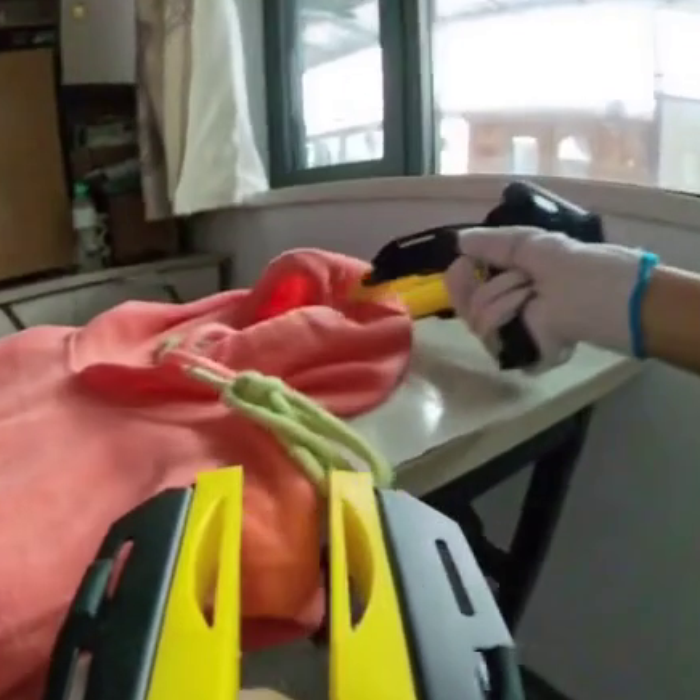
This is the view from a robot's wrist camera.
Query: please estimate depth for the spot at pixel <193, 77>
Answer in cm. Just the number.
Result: 102.2
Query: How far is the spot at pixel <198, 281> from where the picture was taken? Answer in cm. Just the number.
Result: 137.1
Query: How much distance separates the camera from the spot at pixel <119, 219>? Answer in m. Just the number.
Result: 1.311
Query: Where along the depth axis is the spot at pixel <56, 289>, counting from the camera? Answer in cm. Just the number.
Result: 107.0
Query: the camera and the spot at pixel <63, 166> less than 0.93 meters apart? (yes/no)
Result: No.
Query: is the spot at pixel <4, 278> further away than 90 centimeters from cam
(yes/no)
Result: Yes.
